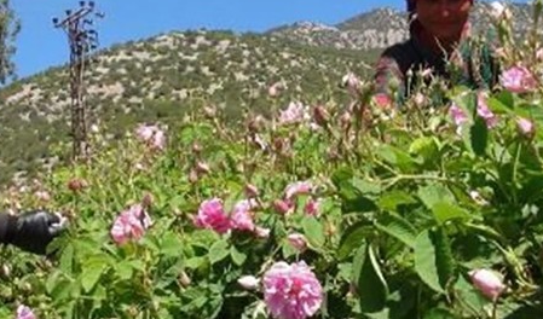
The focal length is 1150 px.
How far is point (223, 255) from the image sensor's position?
6.43 ft

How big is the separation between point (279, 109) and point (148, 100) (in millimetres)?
31432

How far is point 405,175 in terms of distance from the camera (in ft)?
4.66

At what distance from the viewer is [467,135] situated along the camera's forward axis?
1430 millimetres

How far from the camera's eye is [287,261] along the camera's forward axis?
5.88ft

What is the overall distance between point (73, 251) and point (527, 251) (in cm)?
112

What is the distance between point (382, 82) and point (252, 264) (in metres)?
0.84

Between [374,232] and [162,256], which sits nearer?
[374,232]

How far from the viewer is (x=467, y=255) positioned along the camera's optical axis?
132 centimetres

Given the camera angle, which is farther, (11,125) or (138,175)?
(11,125)

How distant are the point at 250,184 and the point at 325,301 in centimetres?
58

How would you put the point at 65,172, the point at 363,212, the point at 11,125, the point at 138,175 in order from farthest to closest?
the point at 11,125 → the point at 65,172 → the point at 138,175 → the point at 363,212

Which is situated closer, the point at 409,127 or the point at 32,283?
the point at 409,127

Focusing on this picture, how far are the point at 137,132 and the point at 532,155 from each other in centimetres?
284

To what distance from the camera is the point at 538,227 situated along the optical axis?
132cm

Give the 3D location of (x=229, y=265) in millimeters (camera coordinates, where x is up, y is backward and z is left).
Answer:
(-182, -1991, 73)

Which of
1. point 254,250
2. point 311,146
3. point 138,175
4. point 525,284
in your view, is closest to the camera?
point 525,284

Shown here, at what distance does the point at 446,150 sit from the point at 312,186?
1.54 ft

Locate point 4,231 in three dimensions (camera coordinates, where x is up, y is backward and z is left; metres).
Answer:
(-0.15, -2.36, 0.55)

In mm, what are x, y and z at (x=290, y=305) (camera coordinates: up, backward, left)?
(-204, -1622, -27)

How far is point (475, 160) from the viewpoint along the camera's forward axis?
1446 mm

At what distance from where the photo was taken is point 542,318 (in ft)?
4.20

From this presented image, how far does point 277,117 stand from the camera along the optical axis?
282cm
